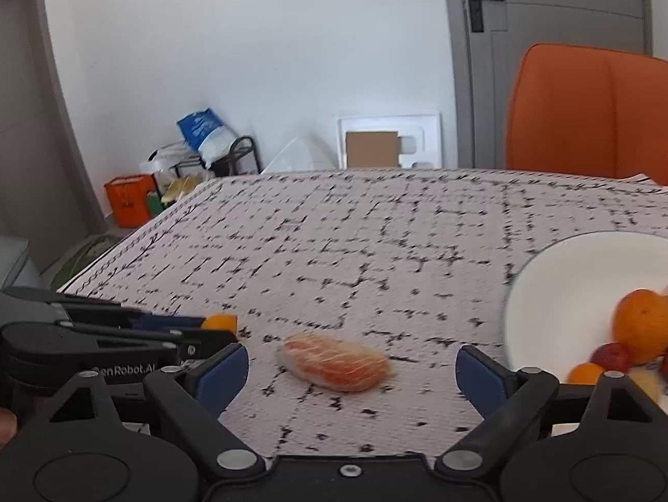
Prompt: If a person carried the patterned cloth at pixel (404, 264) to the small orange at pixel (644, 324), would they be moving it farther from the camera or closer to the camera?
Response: Closer.

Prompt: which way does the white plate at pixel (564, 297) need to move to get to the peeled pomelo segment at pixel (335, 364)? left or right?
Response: Left.

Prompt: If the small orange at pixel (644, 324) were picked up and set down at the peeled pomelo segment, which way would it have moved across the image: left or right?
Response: Left.

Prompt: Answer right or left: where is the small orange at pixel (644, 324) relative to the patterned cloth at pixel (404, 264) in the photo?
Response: Right.

